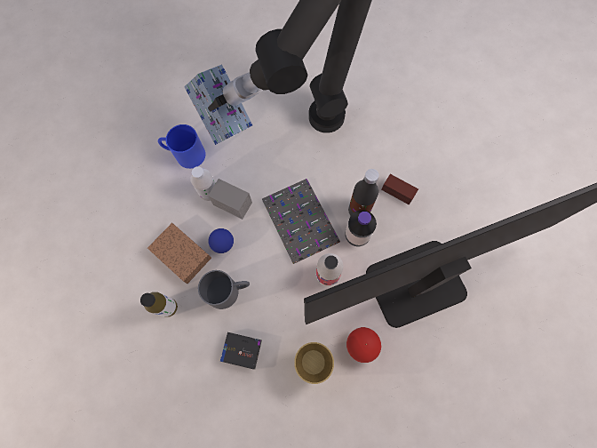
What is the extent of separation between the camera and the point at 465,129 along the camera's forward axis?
1.218 meters

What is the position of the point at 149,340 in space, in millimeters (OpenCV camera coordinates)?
(-378, 295, 1052)

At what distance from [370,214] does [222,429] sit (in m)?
0.625

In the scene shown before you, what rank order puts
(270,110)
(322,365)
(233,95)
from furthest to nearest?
(270,110) → (322,365) → (233,95)

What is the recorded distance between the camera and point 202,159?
1.194 m

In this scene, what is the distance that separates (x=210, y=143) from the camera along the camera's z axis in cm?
121.9

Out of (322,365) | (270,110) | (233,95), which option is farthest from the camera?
(270,110)

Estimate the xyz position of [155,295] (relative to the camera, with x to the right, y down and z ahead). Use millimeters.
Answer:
(-331, 165, 956)

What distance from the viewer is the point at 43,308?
3.544ft

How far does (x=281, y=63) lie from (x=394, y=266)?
42.7cm

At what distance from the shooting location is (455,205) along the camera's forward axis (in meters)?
1.147

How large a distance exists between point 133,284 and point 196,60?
0.716m

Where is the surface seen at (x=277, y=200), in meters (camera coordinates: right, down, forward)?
(-0.058, -0.065, 1.151)

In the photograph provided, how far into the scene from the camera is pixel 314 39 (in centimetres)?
77.0

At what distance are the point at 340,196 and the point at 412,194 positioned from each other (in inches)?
7.53

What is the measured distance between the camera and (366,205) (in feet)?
3.379

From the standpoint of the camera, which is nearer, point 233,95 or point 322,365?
point 233,95

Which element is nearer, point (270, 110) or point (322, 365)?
point (322, 365)

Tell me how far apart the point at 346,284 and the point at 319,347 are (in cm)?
45.3

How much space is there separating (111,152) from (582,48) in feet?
4.767

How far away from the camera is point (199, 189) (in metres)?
1.089

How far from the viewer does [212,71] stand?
3.224 ft
